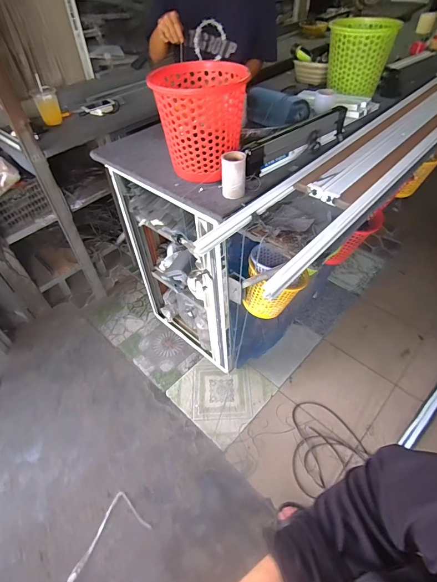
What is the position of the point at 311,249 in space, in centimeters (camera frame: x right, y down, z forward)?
(20.1, -9.0, 69.2)

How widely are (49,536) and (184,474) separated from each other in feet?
1.792

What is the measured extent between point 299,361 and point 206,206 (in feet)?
3.806

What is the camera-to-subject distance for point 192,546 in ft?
3.978

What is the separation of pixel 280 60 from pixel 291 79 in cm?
16.3

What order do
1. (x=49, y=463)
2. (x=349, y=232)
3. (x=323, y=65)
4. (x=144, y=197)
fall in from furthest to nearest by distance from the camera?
(x=49, y=463) → (x=323, y=65) → (x=144, y=197) → (x=349, y=232)

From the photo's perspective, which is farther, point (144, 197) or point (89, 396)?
point (89, 396)

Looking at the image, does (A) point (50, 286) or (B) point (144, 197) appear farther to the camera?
(A) point (50, 286)

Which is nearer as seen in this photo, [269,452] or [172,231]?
[172,231]

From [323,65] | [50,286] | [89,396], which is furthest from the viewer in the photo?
[50,286]

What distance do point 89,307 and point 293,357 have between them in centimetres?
126.2

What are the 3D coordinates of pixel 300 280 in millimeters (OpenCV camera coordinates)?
(280, -37, 1093)

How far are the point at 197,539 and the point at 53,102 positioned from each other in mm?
1955

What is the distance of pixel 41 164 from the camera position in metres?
1.350

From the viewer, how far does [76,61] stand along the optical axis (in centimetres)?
162.6

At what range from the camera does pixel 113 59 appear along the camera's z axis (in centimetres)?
171.6

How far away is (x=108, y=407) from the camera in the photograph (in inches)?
61.53

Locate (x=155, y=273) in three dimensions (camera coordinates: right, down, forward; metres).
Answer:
(-0.301, -0.083, 1.524)

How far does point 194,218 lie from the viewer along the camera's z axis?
93.9 centimetres

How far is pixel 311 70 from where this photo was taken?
1319 mm

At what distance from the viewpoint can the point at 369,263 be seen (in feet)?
7.195

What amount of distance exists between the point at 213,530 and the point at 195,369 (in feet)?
2.255

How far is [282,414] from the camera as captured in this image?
1.505 metres
